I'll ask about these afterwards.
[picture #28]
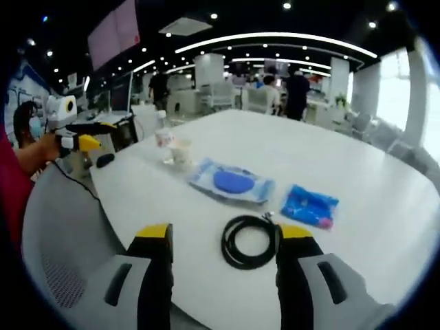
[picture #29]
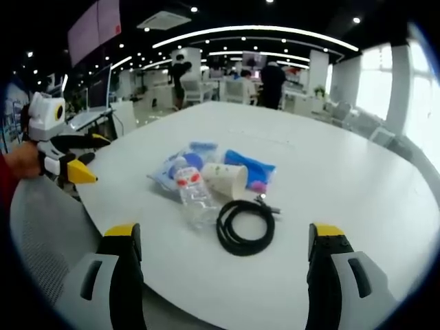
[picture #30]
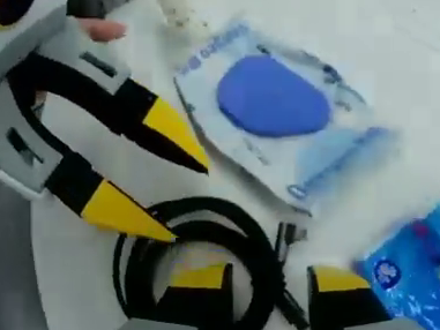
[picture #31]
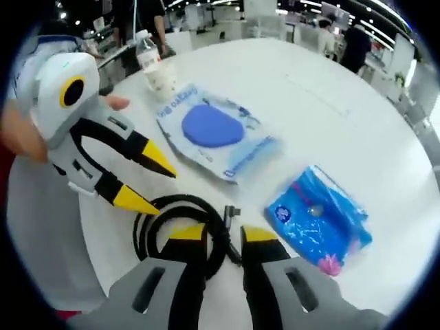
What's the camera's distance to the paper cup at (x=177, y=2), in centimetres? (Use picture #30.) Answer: approx. 23.7 cm
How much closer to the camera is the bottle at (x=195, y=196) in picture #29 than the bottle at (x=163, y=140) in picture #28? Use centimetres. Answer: 18.9 cm
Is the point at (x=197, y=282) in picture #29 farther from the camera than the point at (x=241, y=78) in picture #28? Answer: no
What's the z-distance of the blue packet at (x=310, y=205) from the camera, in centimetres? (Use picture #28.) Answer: approx. 28.5 cm
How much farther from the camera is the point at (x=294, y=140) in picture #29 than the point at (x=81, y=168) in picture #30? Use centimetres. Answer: 46.0 cm
